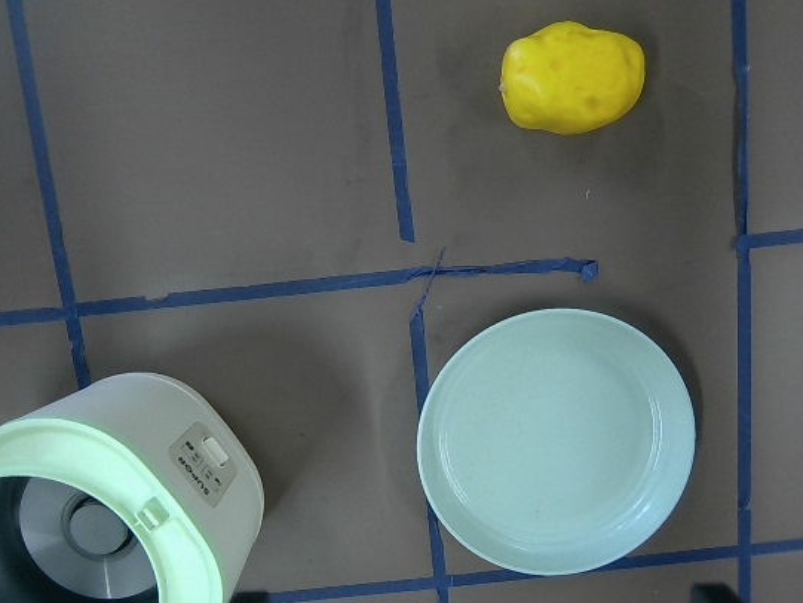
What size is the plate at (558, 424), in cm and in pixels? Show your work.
Real size: about 19.9 cm
Opposite edges: (417, 441), (693, 441)
Size in pixels = 693 - 417 = 276 px
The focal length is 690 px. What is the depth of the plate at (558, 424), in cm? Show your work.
Distance = focal length * real size / size in pixels = 690 * 19.9 / 276 = 49.7 cm
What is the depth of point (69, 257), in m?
0.486
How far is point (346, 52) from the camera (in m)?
0.463
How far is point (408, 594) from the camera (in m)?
0.540
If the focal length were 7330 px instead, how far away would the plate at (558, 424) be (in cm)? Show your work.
Distance = focal length * real size / size in pixels = 7330 * 19.9 / 276 = 528.5 cm
